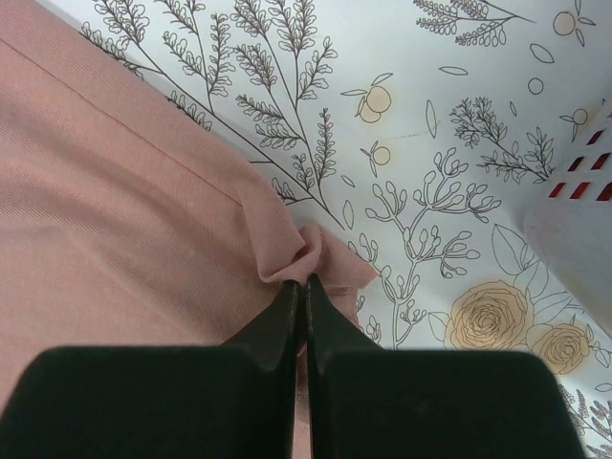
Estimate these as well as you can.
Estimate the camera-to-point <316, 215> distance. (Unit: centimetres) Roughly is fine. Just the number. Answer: 15
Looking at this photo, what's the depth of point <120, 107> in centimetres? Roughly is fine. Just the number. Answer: 13
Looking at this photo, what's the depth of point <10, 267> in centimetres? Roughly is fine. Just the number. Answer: 14
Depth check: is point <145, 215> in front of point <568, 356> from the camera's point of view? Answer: yes
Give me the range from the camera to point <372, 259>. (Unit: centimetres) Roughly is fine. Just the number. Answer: 15
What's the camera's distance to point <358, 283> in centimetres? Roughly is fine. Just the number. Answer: 15
